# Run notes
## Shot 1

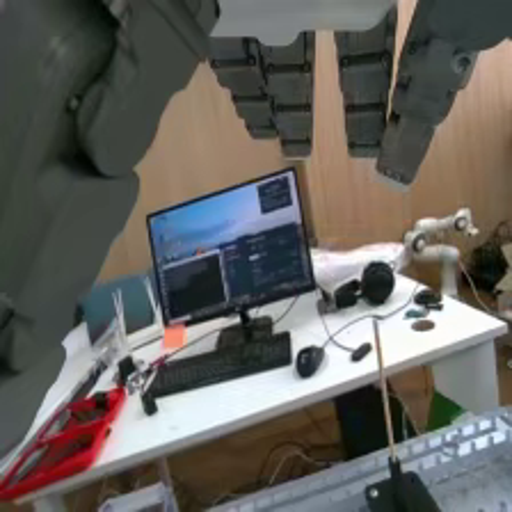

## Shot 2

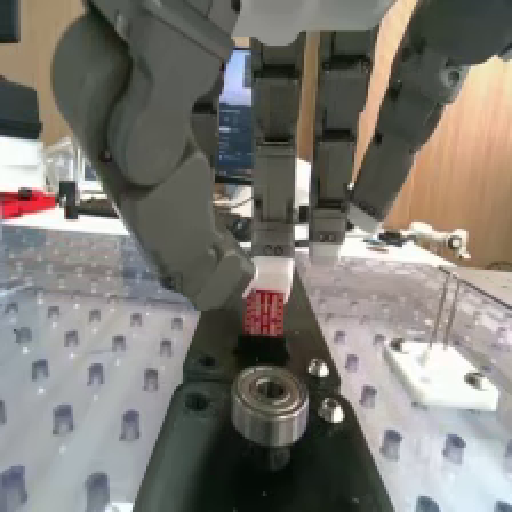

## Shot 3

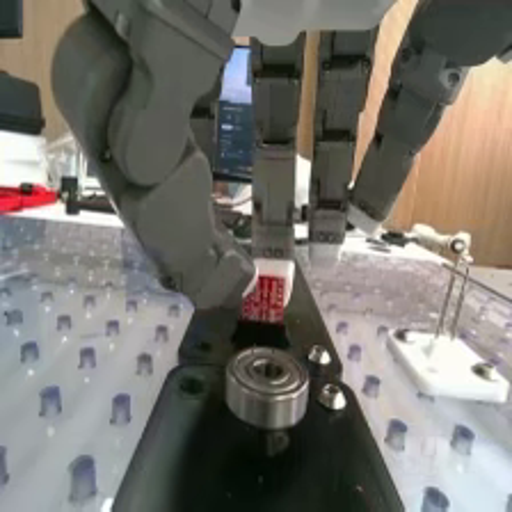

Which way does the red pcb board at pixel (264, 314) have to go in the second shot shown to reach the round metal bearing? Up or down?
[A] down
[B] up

A

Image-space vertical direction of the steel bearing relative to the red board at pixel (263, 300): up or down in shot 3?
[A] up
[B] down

B

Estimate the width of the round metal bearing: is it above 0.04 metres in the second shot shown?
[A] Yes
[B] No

B

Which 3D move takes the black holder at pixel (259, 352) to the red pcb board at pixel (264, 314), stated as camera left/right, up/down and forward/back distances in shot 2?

right: 0.002 metres, then up: 0.013 metres, then forward: 0.005 metres

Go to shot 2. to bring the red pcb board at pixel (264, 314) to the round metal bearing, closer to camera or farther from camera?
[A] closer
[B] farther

A

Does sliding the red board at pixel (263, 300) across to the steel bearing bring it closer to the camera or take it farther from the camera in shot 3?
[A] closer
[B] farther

A

